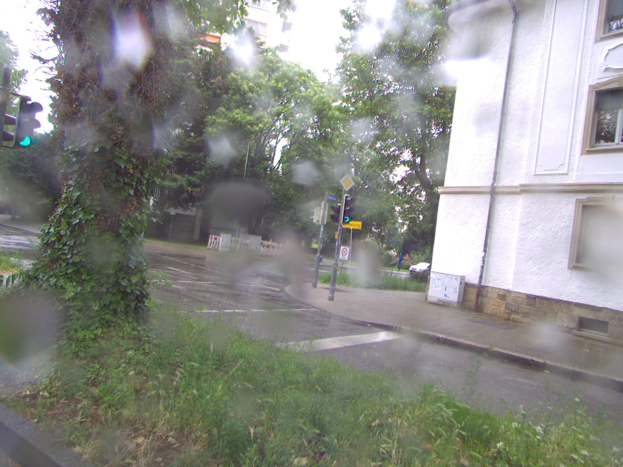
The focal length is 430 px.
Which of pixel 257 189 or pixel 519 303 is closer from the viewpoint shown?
pixel 519 303

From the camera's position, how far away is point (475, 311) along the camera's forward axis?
13055 millimetres

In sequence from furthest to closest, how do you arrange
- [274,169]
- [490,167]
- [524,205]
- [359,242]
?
[359,242]
[274,169]
[490,167]
[524,205]

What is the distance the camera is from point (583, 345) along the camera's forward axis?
9.61 meters

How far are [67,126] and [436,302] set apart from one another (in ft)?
99.0

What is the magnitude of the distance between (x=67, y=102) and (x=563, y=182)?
110 feet

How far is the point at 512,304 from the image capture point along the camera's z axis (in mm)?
11959

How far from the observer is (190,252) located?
2949 centimetres

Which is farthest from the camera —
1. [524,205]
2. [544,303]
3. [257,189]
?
[257,189]

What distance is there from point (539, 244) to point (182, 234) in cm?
4279

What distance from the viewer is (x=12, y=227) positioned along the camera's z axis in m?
7.30

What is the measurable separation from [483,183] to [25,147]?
1197cm

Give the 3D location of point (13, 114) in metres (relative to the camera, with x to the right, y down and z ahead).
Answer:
(-4.70, -1.81, 7.11)

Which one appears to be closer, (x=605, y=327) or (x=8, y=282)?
(x=8, y=282)

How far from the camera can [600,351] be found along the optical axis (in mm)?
9001

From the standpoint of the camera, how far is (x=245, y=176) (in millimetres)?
33218

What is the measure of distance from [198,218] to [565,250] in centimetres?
4139

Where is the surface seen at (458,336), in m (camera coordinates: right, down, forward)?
(3.15, 2.13, 8.95)

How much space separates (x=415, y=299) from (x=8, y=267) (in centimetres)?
1161

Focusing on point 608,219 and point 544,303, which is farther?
point 544,303

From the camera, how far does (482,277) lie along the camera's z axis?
42.8 ft

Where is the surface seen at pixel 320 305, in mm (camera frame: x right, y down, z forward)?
(274, 1948, 12030)

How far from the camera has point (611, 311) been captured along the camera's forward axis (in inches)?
399
